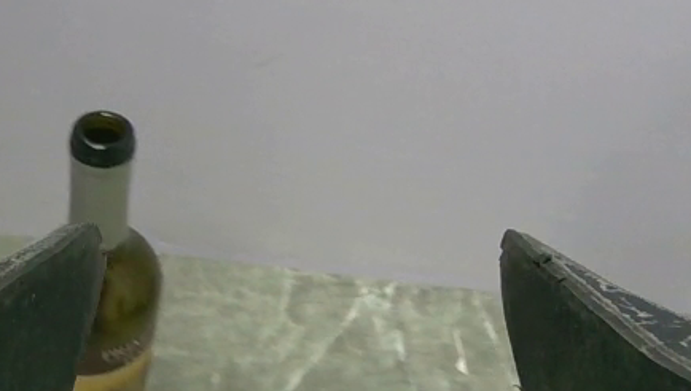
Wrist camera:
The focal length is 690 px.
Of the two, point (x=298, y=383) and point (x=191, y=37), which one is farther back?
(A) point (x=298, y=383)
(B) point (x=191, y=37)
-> A
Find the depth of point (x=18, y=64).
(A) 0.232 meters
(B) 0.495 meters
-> B
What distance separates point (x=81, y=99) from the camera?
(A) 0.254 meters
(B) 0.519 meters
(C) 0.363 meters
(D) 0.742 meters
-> B
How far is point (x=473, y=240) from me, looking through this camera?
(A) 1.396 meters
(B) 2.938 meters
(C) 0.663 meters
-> C
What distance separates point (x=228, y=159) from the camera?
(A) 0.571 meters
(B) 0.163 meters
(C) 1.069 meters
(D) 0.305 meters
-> A
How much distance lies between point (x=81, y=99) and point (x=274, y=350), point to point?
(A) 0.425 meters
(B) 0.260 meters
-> B
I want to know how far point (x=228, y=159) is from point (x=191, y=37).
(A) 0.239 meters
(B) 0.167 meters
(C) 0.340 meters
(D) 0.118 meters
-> D
